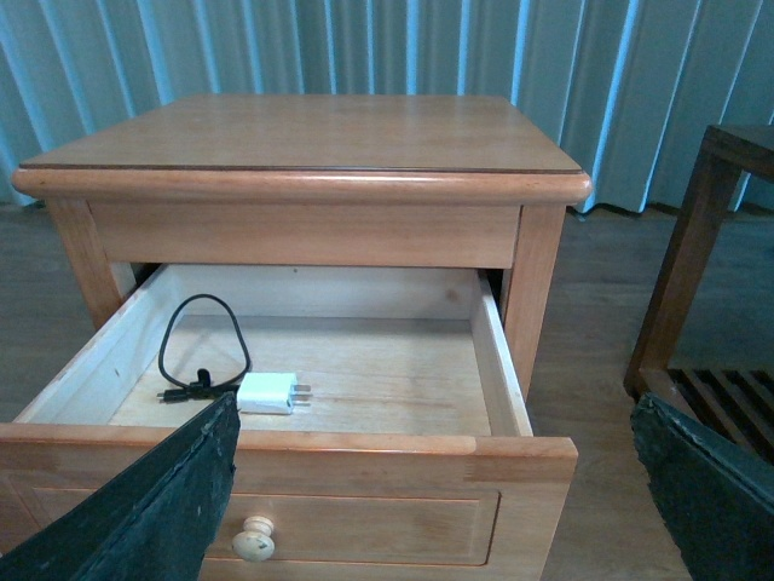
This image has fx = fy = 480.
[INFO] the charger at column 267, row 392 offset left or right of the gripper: Left 11.2cm.
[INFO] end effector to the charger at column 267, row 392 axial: 24.0cm.
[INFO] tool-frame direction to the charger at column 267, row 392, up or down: Down.
